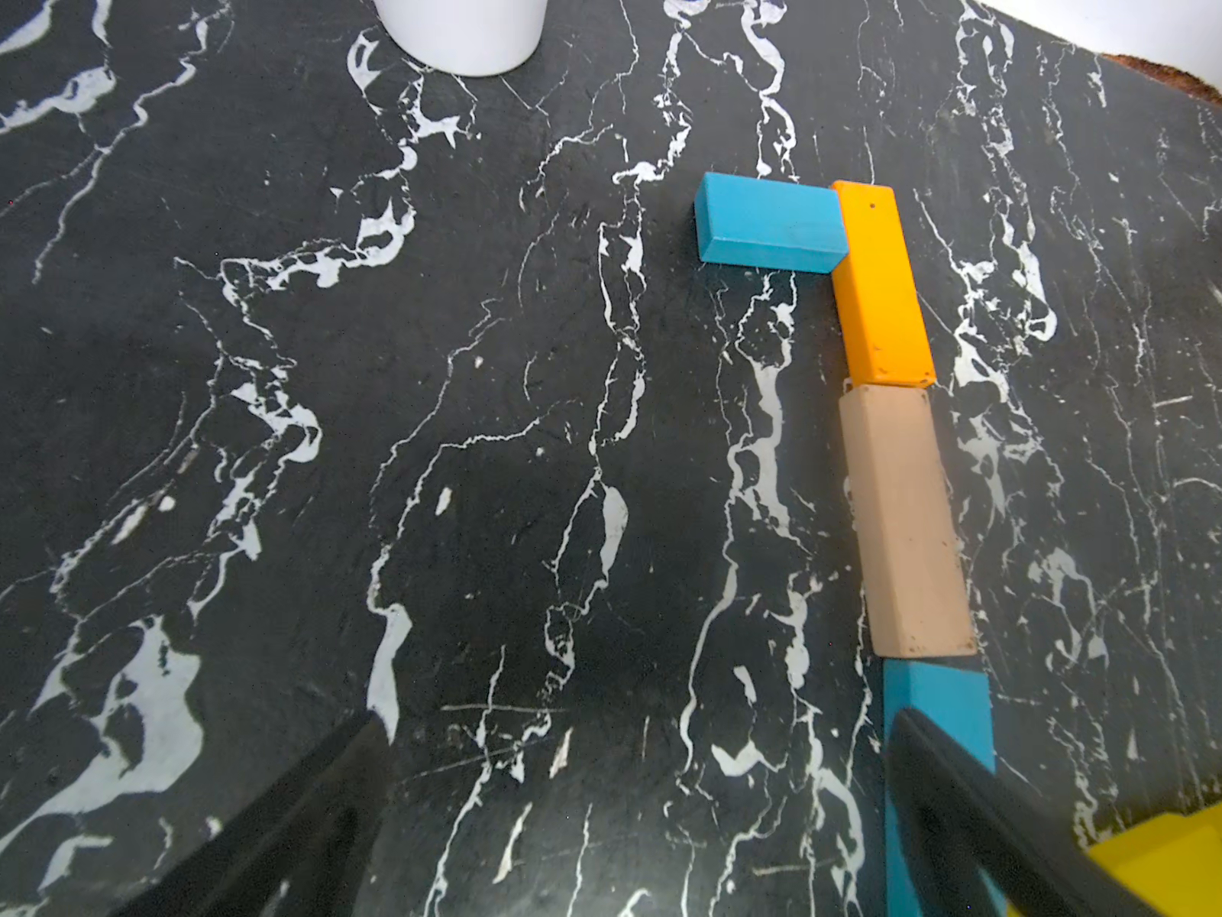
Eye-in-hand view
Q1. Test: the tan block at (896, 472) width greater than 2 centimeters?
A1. Yes.

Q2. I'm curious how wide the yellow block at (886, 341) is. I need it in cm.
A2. My estimate is 3.2 centimeters.

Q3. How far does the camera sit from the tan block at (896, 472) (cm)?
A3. Approximately 18.4 centimeters.

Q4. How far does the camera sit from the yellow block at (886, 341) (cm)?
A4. Close to 20.0 centimeters.

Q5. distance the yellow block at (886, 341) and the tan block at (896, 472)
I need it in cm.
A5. That's roughly 5.0 centimeters.

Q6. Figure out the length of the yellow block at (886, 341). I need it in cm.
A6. Around 8.7 centimeters, longest side.

